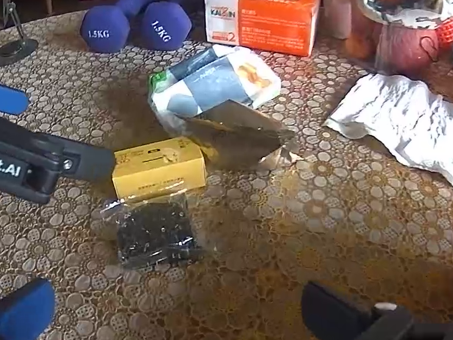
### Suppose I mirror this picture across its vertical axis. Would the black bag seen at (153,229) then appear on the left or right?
right

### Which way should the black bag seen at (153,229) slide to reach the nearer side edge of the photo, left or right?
left

